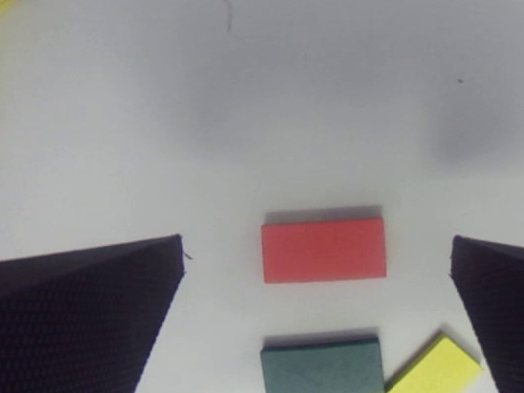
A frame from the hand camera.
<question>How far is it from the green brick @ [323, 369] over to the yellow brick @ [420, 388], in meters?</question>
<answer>0.035 meters.</answer>
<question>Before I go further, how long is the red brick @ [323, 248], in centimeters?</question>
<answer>4.1 centimeters.</answer>
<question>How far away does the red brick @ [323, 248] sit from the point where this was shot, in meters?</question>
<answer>0.151 meters.</answer>
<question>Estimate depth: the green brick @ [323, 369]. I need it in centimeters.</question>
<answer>14.3 centimeters.</answer>
